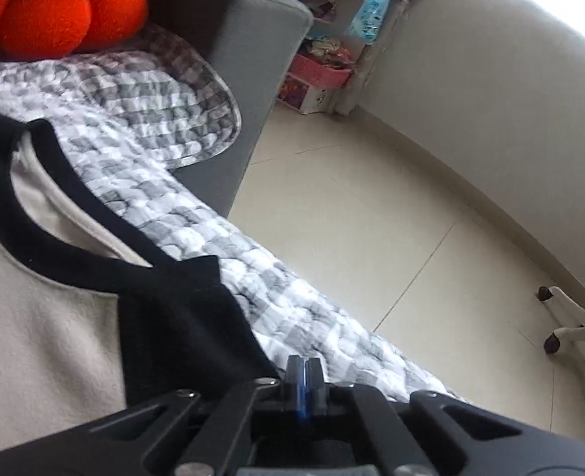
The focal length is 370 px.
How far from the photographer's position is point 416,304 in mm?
945

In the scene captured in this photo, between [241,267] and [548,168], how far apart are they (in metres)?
1.769

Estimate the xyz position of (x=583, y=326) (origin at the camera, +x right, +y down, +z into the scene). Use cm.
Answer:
(116.8, 32.2, 113.5)

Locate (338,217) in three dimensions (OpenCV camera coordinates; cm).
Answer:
(13.6, -6.1, 112.1)

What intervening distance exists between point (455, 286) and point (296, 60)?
120.2cm

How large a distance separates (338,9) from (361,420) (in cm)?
181.2

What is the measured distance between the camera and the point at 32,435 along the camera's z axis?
0.090m

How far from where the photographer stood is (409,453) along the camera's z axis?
5.8 centimetres

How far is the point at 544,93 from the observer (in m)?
1.345

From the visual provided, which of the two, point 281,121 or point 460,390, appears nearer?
point 460,390

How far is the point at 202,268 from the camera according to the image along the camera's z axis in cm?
16.3

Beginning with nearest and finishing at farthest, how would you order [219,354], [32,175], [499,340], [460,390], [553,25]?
[219,354], [32,175], [460,390], [499,340], [553,25]

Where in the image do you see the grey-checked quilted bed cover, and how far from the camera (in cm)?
(180, 192), 25.2 cm

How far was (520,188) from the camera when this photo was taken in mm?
1551

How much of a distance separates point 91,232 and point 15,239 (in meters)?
0.039

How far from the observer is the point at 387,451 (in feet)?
0.194

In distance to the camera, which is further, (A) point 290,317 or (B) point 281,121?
(B) point 281,121

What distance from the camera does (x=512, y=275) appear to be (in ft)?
4.431
